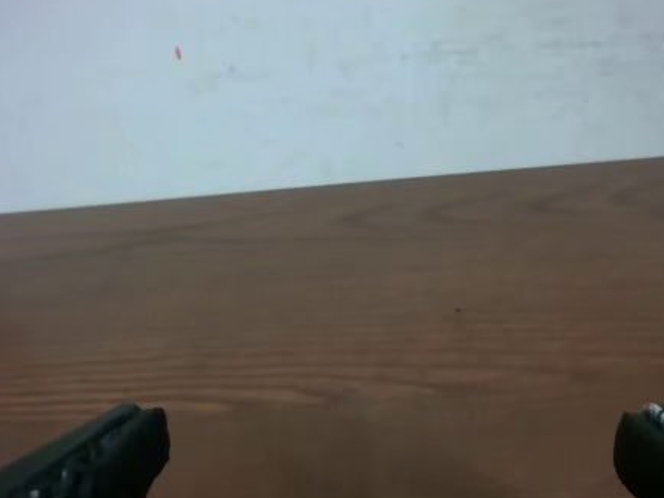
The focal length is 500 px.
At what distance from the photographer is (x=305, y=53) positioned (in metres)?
0.552

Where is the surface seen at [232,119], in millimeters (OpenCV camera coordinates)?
(-112, -149, 594)

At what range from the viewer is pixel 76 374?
385 mm

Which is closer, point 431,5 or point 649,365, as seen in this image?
point 649,365

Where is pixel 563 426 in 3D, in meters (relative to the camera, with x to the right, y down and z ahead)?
(0.134, 0.104, 0.274)

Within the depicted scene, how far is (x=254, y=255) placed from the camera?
0.497m

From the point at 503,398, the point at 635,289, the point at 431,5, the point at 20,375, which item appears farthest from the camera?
the point at 431,5

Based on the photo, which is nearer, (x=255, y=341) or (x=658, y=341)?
(x=658, y=341)

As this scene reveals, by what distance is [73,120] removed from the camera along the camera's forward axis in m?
0.611

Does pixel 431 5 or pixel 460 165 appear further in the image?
pixel 460 165

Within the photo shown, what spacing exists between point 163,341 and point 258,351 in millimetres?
81

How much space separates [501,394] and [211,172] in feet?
1.476

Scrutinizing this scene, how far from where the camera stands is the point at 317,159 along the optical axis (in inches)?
23.94

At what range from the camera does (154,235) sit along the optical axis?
567 mm

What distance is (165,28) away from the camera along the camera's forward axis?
55.4cm

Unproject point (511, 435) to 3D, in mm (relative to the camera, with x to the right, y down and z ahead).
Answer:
(103, 108, 275)

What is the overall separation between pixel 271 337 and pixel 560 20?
443mm

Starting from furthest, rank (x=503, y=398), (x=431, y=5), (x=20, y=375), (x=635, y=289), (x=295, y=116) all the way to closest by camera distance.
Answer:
(x=295, y=116) > (x=431, y=5) > (x=20, y=375) > (x=635, y=289) > (x=503, y=398)

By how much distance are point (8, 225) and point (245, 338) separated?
41.8 cm

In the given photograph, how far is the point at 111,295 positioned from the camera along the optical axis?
0.473 metres

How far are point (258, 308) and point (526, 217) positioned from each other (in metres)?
0.277

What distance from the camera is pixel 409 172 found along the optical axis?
607mm

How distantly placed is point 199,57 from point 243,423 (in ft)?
1.348
